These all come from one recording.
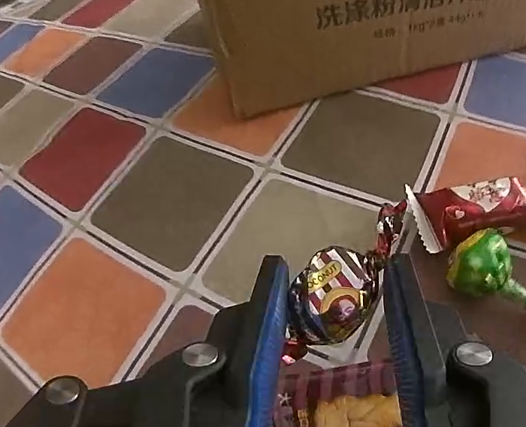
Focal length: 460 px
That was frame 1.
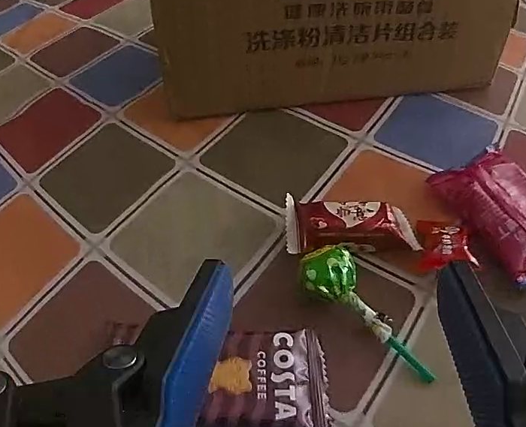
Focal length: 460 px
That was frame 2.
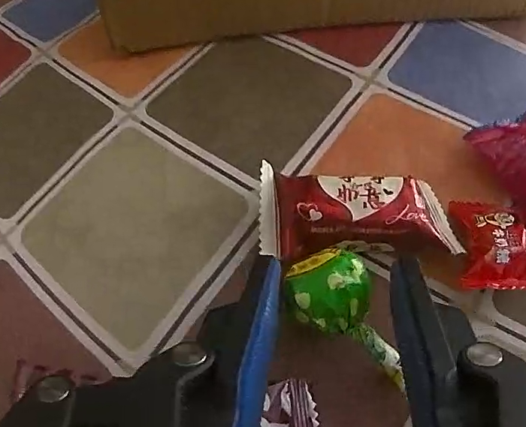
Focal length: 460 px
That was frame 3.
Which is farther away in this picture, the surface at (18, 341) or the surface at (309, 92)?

The farther one is the surface at (309, 92).

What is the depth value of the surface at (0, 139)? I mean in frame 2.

That's 12 inches.

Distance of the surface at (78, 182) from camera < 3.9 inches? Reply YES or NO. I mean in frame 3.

NO.

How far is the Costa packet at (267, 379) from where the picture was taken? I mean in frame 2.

About 7 inches from the camera.

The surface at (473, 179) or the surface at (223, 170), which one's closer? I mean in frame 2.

Closer: the surface at (473, 179)

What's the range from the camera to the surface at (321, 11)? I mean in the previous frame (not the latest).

I'd estimate 9 inches.

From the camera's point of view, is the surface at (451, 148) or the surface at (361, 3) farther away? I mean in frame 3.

The surface at (361, 3) is more distant.

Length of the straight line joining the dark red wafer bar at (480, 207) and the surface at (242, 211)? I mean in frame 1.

About 4 inches, straight-line.

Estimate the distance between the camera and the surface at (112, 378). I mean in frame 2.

I'd estimate 3 inches.

